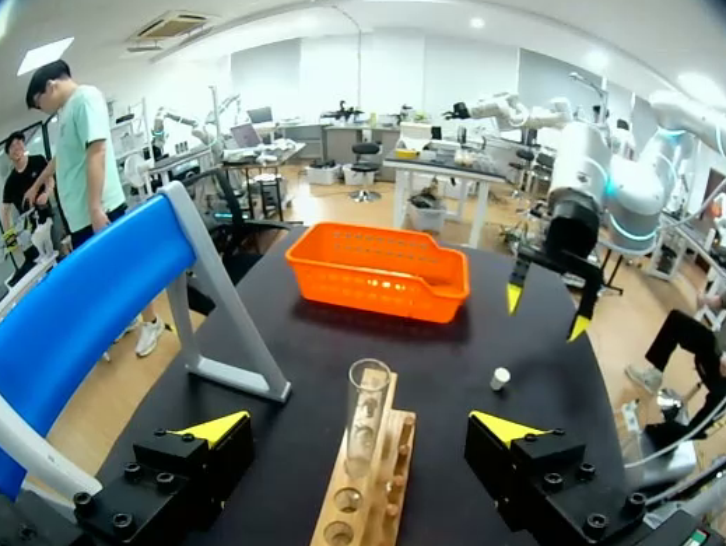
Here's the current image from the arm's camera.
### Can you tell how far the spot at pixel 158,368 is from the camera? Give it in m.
about 1.263 metres

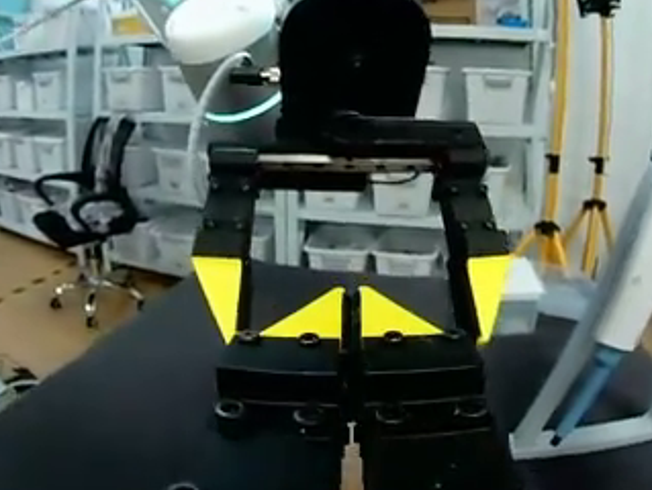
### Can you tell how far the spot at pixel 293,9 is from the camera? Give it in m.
about 0.154 metres

